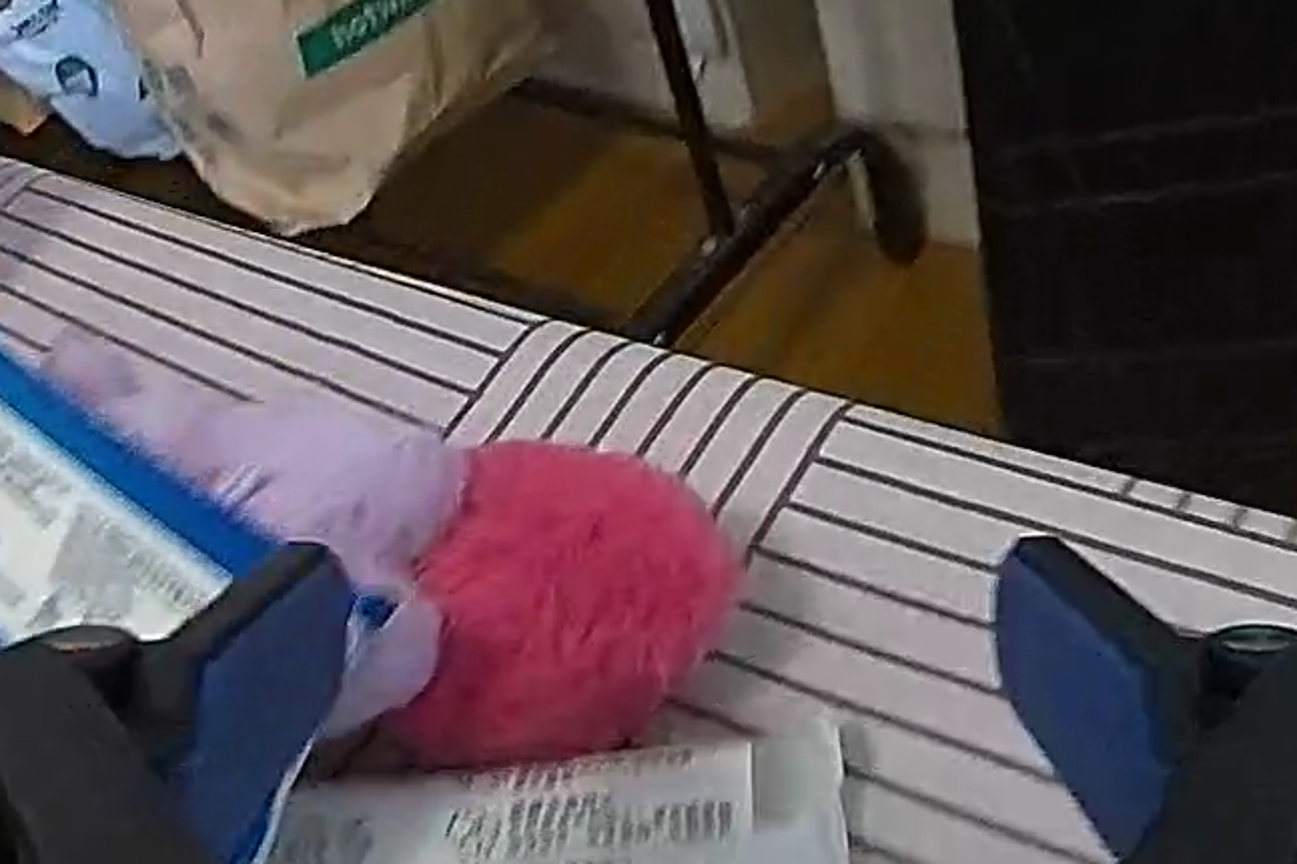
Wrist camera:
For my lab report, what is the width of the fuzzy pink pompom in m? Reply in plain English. Around 0.042 meters, I'd say.
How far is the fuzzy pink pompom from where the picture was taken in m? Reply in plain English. Depth: 0.208 meters.
